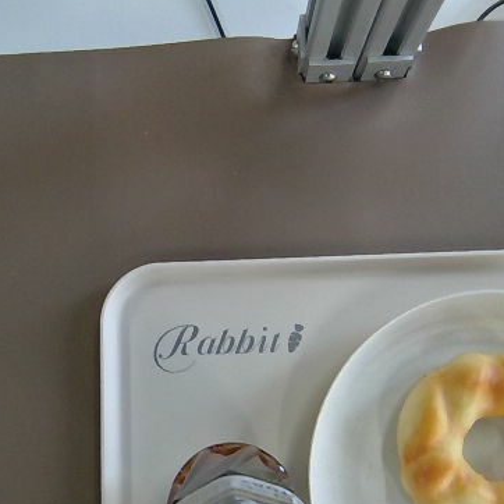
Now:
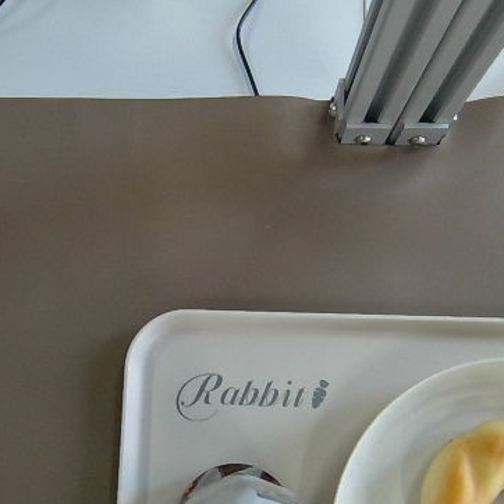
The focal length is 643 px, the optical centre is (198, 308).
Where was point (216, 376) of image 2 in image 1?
[192, 327]
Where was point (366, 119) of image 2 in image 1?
[329, 55]
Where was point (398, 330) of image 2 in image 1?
[371, 270]
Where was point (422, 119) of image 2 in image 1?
[385, 51]
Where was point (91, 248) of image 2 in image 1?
[59, 207]
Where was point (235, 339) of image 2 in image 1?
[209, 289]
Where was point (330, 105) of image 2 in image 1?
[293, 43]
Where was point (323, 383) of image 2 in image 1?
[298, 327]
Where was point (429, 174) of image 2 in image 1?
[397, 109]
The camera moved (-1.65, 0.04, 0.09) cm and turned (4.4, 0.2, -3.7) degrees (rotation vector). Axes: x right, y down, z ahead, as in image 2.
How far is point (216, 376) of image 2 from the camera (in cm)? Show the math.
Match in image 1: (192, 327)
Lens distortion: small
Corrected for the turn = (192, 327) rotated by (-4.4, -0.2, 3.7) degrees = (187, 376)
Shift in x = 187 - 216 = -29 px
Pixels from centre = 187 - 198 = -11 px
Depth = (focal length * move right - pixels from centre * move ahead) / shift = (643 * (-1.65) - (-11) * 0.09) / (-29) = (-1060.95 - (-0.99)) / (-29) = -1059.96 / (-29) = 36.6 cm
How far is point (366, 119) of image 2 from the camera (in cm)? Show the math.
Match in image 1: (329, 55)
Lens distortion: small
Corrected for the turn = (329, 55) rotated by (-4.4, -0.2, 3.7) degrees = (337, 119)
Shift in x = 337 - 366 = -29 px
Pixels from centre = 337 - 198 = 139 px
Depth = (focal length * move right - pixels from centre * move ahead) / shift = (643 * (-1.65) - 139 * 0.09) / (-29) = (-1060.95 - 12.51) / (-29) = -1073.46 / (-29) = 37.0 cm
